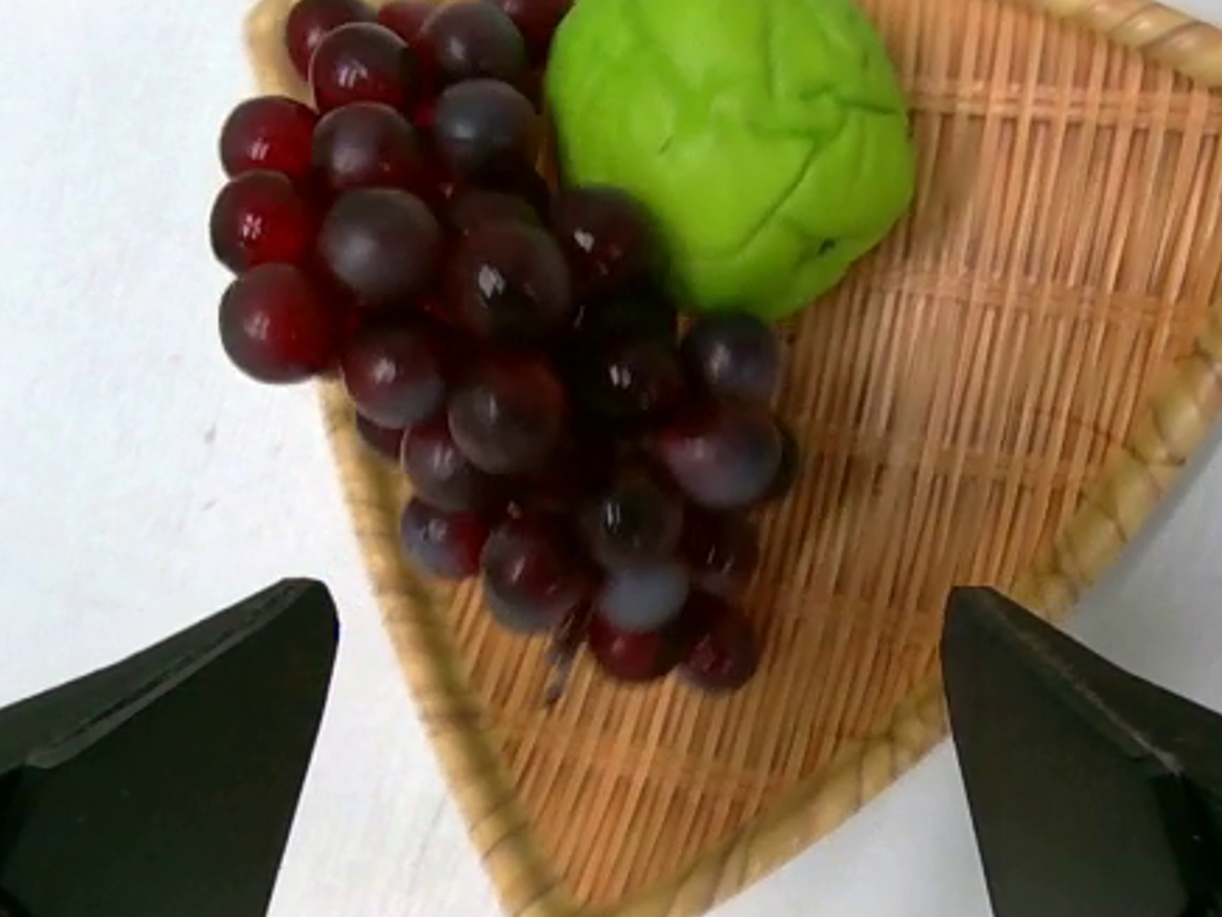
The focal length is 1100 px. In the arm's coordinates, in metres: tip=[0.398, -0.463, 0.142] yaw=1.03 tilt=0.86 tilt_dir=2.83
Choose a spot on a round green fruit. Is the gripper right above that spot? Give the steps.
Round green fruit: at (721, 82)
Where the gripper would land: (732, 555)
Gap right in the picture ≈ 0.003 m
Gap up in the picture ≈ 0.083 m
Picture right, in the arm's axes = (cos(yaw), sin(yaw)) = (cos(1.03), sin(1.03)) = (0.515, 0.857)
Picture up, in the arm's axes = (-sin(yaw), cos(yaw)) = (-0.857, 0.515)
Move = gap right × picture right + gap up × picture up = 0.003 × (0.515, 0.857) + 0.083 × (-0.857, 0.515) = (-0.070, 0.045) m
New position = tip + move = (0.398, -0.463) + (-0.070, 0.045) = (0.328, -0.418) m
Distance to move = √((-0.070)² + 0.045²) = 0.083 m
Lined up (within 0.02 m)? 0.083 ≥ 0.02, so no
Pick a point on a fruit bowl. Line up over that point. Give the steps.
Fruit bowl: at (1018, 368)
Where the gripper would land: (732, 555)
Gap right in the picture ≈ 0.055 m
Gap up in the picture ≈ 0.037 m
Picture right, in the arm's axes = (cos(yaw), sin(yaw)) = (cos(1.03), sin(1.03)) = (0.515, 0.857)
Picture up, in the arm's axes = (-sin(yaw), cos(yaw)) = (-0.857, 0.515)
Move = gap right × picture right + gap up × picture up = 0.055 × (0.515, 0.857) + 0.037 × (-0.857, 0.515) = (-0.003, 0.066) m
New position = tip + move = (0.398, -0.463) + (-0.003, 0.066) = (0.395, -0.397) m
Distance to move = √((-0.003)² + 0.066²) = 0.066 m
Lined up to begin with (within 0.02 m)? 0.066 ≥ 0.02, so no
